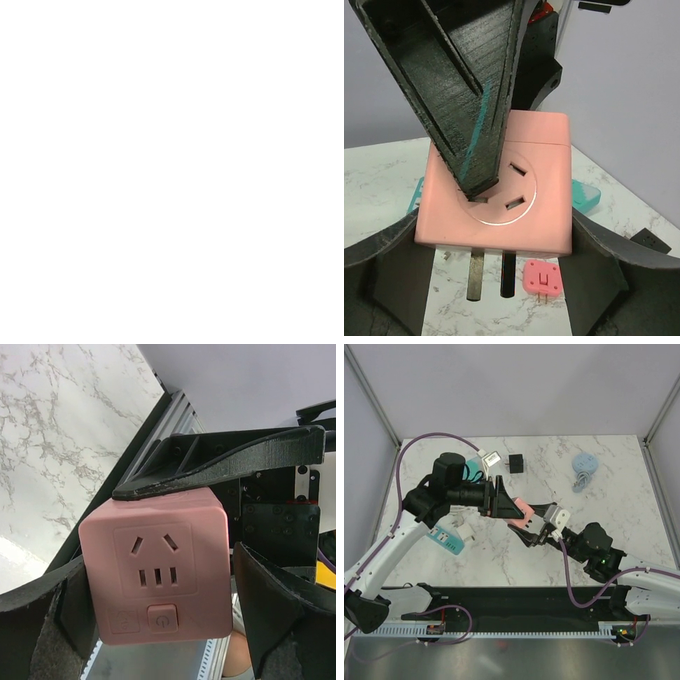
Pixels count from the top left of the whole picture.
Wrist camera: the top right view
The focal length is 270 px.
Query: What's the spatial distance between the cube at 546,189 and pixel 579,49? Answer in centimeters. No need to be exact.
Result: About 79 centimeters.
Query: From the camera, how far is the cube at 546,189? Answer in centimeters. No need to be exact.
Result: About 11 centimeters.
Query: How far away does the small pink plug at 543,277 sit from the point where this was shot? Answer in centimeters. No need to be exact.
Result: About 46 centimeters.
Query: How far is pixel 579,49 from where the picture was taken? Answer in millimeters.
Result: About 793 millimeters.
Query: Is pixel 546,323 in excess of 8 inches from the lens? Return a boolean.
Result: True
